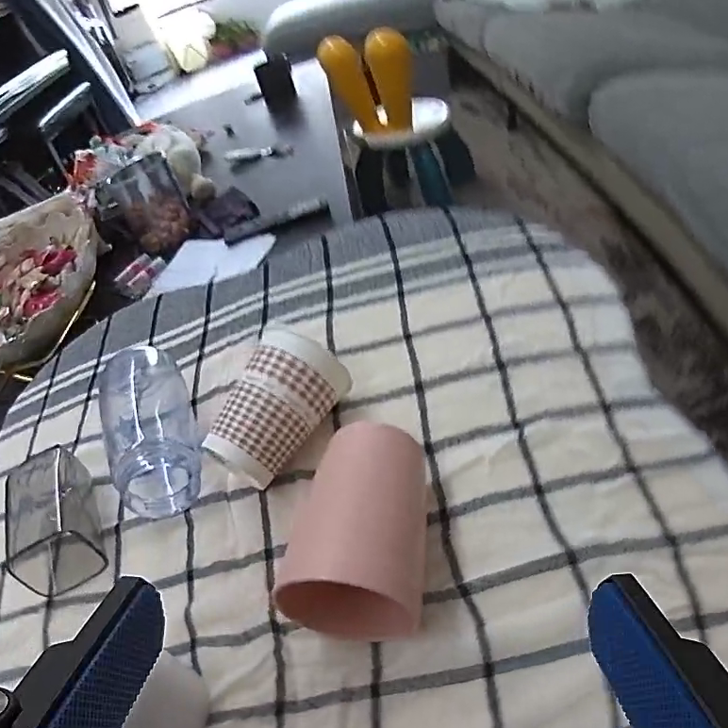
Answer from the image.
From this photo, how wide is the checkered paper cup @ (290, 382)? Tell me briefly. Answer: Close to 5.8 centimetres.
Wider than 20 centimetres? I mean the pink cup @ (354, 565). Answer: No
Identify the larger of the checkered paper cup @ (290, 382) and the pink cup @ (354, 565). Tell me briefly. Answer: The pink cup is bigger.
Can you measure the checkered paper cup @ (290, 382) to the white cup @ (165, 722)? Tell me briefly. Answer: Just about 21.9 centimetres.
